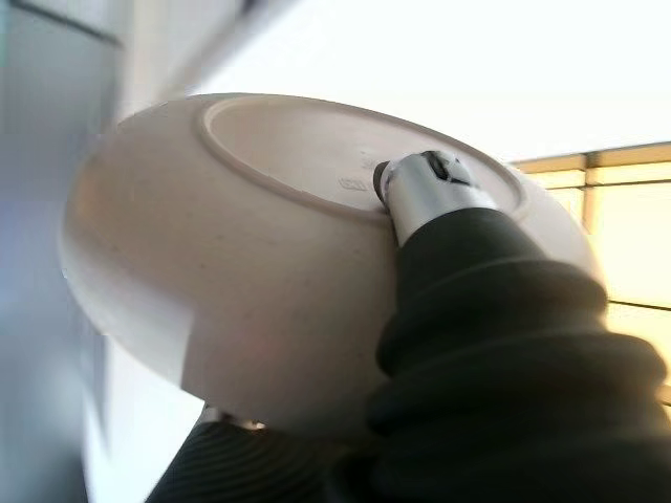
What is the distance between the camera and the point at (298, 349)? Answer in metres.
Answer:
0.070 m
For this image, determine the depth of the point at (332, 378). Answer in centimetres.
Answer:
7.1 cm
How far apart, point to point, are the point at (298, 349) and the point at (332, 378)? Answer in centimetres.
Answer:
1.0 cm
